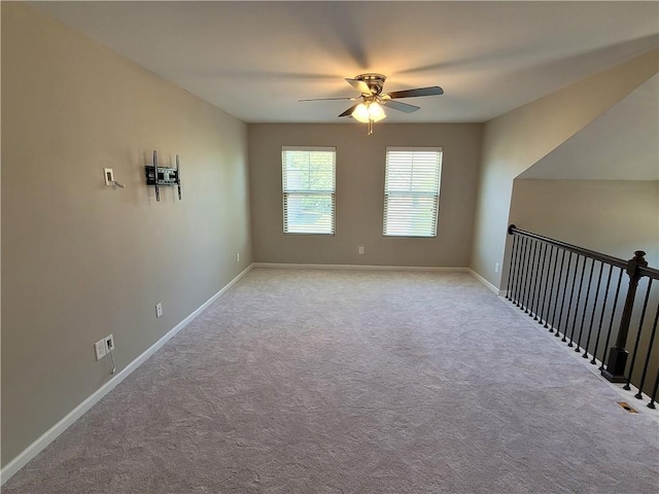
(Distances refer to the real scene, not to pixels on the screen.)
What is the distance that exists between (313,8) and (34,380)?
2472 millimetres

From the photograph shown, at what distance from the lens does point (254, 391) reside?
229 centimetres

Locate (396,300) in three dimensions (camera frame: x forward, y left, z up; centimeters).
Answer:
(411, -86, -68)

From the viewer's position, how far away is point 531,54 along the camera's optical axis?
2189 mm

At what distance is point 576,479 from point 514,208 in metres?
3.09

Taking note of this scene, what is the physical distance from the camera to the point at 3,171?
154cm

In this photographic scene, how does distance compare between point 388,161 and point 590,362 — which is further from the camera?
point 388,161

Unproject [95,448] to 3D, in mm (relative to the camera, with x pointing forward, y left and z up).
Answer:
(1796, 1305, -1122)

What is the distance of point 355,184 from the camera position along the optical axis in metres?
5.20

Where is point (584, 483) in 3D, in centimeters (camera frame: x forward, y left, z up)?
(160, -127, -117)

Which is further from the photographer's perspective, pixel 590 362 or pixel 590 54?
pixel 590 362

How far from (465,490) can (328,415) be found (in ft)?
2.75

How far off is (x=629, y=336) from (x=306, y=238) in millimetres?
4796

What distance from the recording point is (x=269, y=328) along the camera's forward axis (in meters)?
3.29

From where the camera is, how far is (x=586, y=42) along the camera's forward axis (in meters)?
2.02

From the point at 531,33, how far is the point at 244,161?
398cm

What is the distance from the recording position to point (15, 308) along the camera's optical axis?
1638 mm

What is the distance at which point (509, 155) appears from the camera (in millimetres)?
4078

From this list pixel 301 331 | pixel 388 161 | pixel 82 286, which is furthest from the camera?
pixel 388 161

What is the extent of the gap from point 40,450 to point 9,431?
0.24 metres

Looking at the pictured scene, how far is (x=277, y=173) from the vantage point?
5.24 metres

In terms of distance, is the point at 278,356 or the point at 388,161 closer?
the point at 278,356

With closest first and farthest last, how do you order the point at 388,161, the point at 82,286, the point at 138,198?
the point at 82,286 → the point at 138,198 → the point at 388,161
